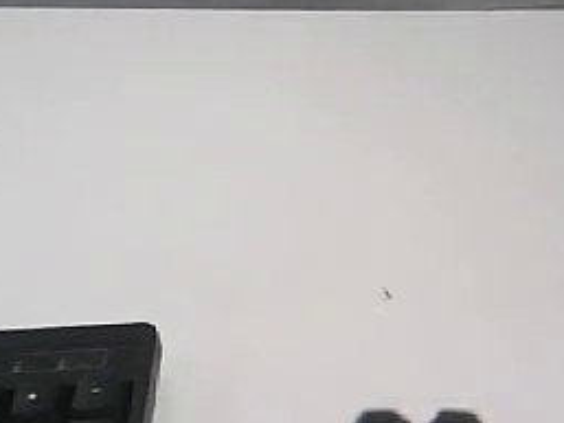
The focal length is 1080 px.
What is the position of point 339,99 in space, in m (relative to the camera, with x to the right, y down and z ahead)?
(0.029, -0.057, 0.553)

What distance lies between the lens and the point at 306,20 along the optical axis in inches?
25.14

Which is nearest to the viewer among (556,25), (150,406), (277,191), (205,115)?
(150,406)

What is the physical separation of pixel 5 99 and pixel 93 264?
16.3 cm

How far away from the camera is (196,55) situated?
605 millimetres

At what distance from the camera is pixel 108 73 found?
591mm

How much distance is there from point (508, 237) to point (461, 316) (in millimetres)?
57

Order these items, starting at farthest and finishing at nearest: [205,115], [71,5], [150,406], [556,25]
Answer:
1. [71,5]
2. [556,25]
3. [205,115]
4. [150,406]

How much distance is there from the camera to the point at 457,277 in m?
0.418

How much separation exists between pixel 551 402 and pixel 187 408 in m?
0.123

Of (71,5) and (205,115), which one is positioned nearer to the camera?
(205,115)

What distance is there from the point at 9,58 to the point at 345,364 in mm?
319

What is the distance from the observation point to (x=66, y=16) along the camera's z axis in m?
0.661

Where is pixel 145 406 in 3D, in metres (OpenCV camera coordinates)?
(-0.041, 0.060, 0.339)

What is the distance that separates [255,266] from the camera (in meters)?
0.433

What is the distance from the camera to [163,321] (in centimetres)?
40.8

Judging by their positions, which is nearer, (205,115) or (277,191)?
(277,191)

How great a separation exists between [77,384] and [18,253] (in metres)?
0.123

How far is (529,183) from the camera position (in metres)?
0.474

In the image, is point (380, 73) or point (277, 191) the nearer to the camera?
point (277, 191)

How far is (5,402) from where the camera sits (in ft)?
1.117

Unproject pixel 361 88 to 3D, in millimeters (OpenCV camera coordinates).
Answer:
(41, -64, 561)

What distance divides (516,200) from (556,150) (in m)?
0.049
